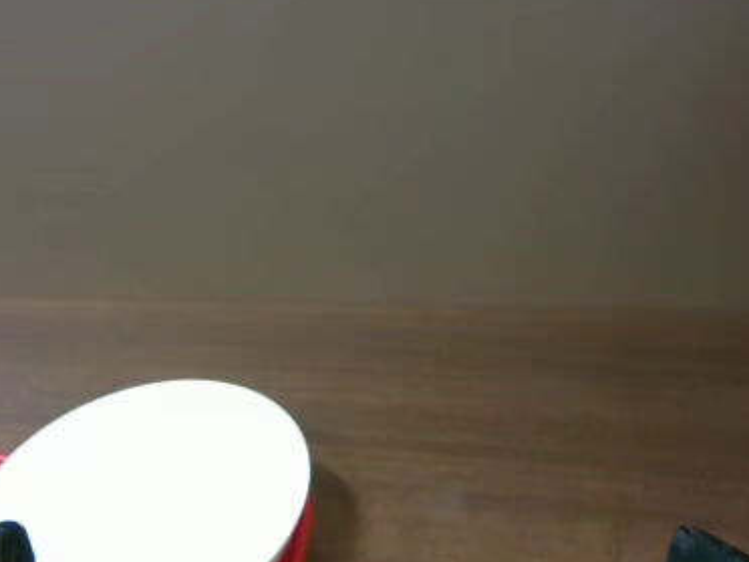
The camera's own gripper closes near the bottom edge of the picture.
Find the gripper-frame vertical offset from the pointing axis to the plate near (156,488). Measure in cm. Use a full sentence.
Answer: The up/down move of the end effector in its own frame that lines it up with the plate near (156,488) is 18.2 cm down.
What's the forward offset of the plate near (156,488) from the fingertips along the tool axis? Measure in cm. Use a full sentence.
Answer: Along the gripper's pointing direction, the plate near (156,488) lies ahead of the fingertips by 23.6 cm.
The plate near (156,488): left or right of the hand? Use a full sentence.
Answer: Relative to my fingers, the plate near (156,488) is on my left.
